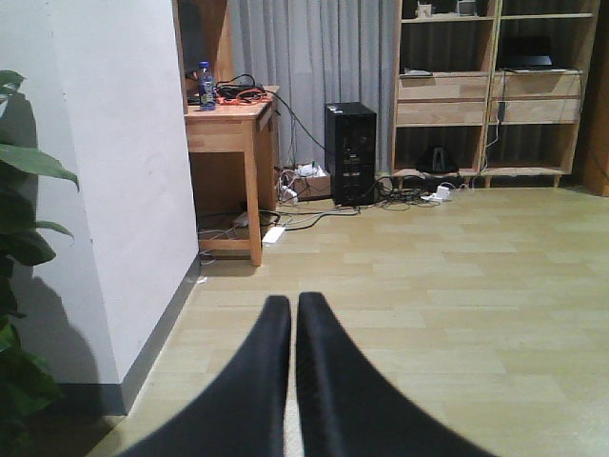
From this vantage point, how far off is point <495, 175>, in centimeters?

About 319.5 centimeters.

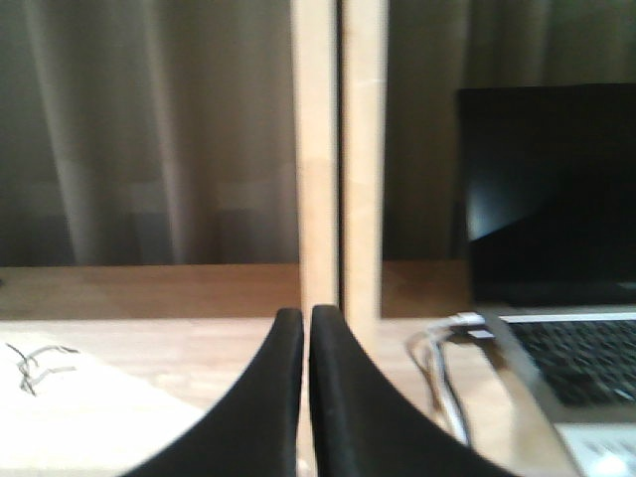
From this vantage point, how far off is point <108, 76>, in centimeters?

About 59.5 centimeters.

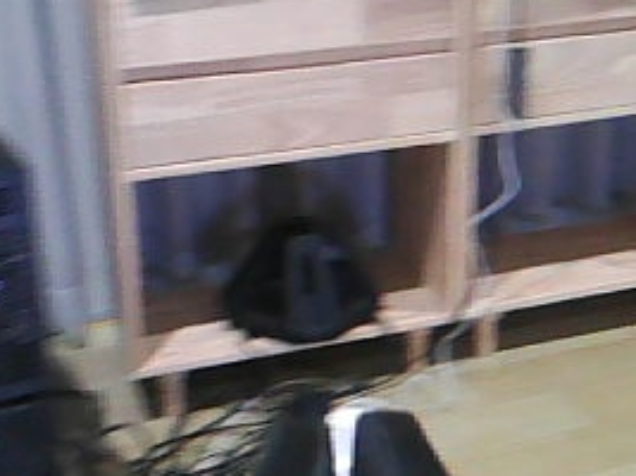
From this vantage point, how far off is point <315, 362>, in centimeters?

About 213.0 centimeters.

